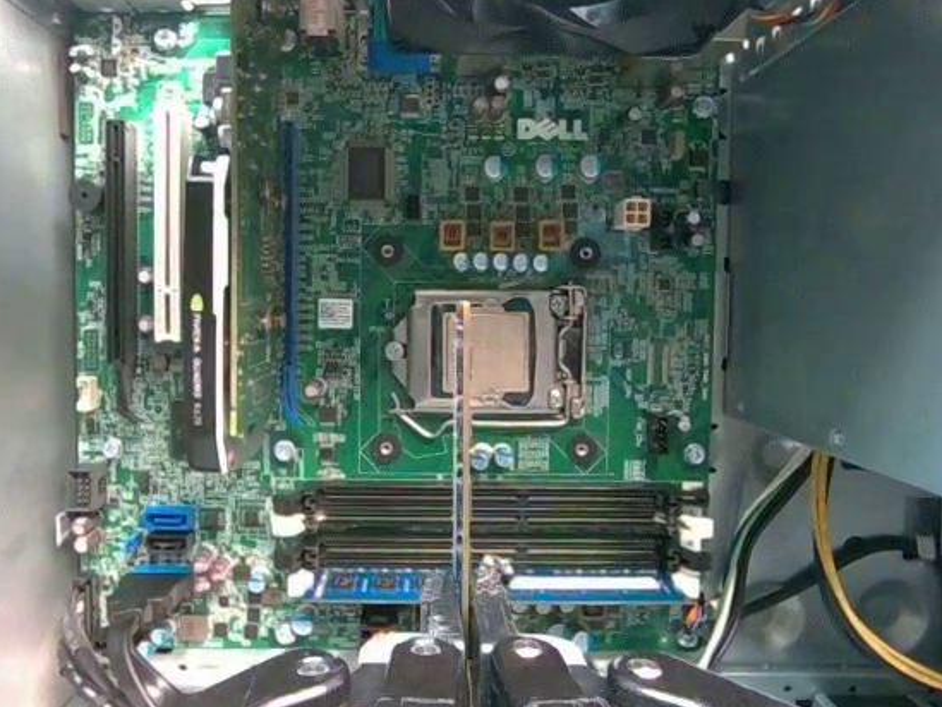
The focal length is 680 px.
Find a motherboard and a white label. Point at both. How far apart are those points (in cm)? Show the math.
Motherboard: at (302, 193), depth ~ 25.7 cm
White label: at (337, 309), depth ~ 25.9 cm
Difference in the image plane ~ 4.6 cm
Depth difference = 25.9 - 25.7 = 0.2 cm
Straight-line distance = sqrt(difference in the image plane**2 + depth difference**2) = sqrt(4.6**2 + 0.2**2) = 4.6 cm
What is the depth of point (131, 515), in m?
0.26
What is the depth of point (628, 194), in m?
0.26
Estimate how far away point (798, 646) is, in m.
0.28
